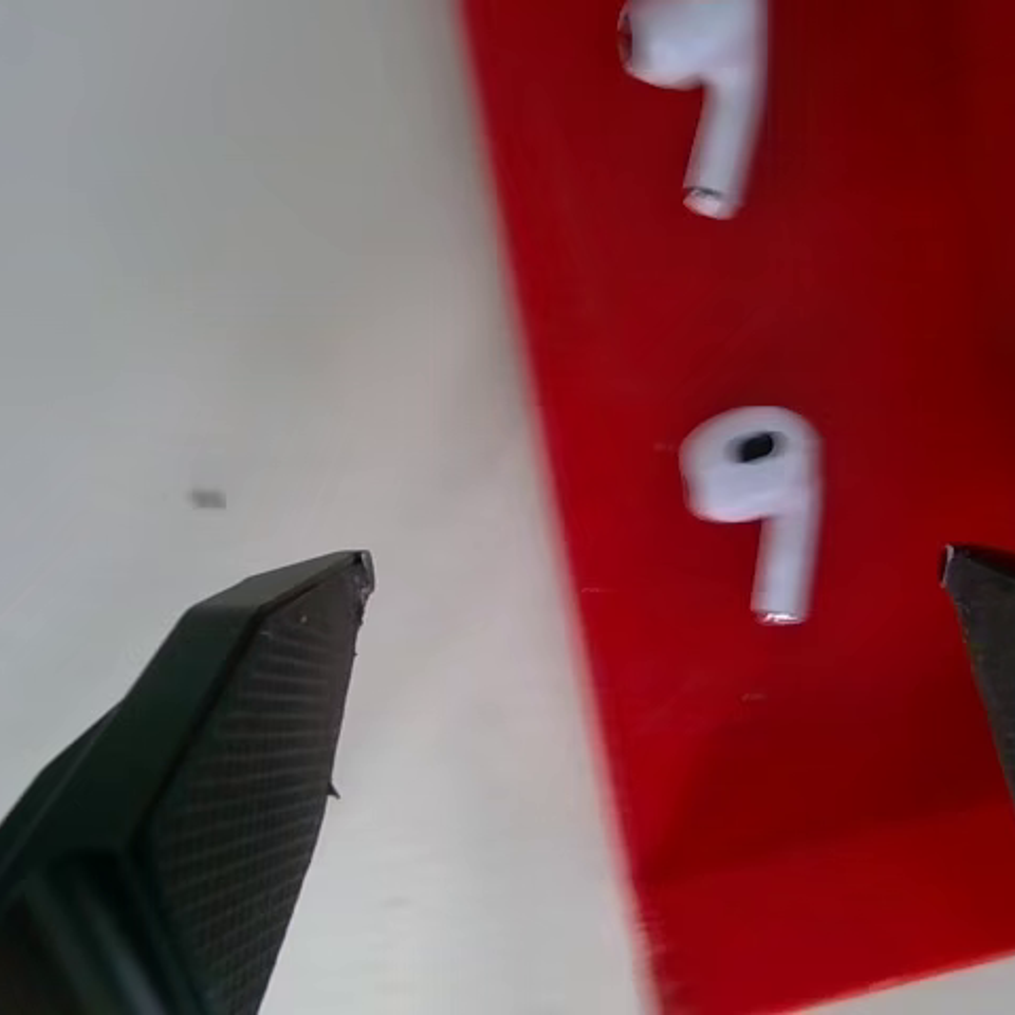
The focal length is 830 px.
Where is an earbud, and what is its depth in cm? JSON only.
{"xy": [758, 506], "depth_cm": 14.5}
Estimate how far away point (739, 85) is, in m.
0.14
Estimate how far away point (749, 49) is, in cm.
14.1
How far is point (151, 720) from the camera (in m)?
0.06
